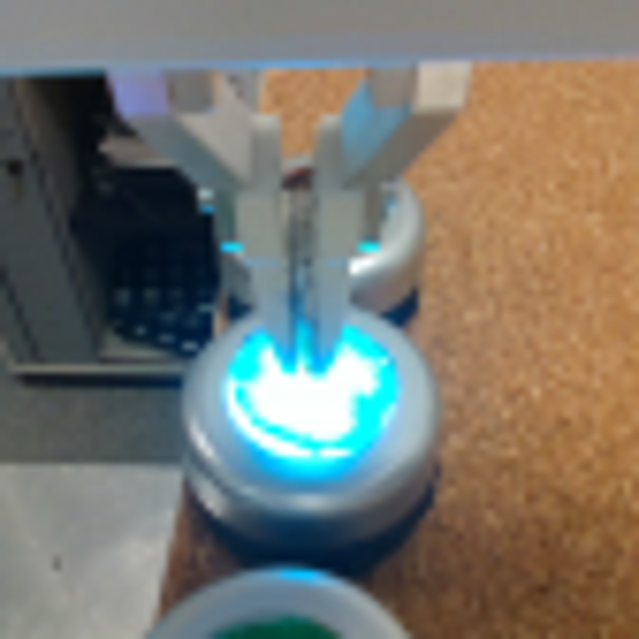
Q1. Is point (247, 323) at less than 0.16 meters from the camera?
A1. No

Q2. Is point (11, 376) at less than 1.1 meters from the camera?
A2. No

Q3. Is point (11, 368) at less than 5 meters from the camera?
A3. Yes

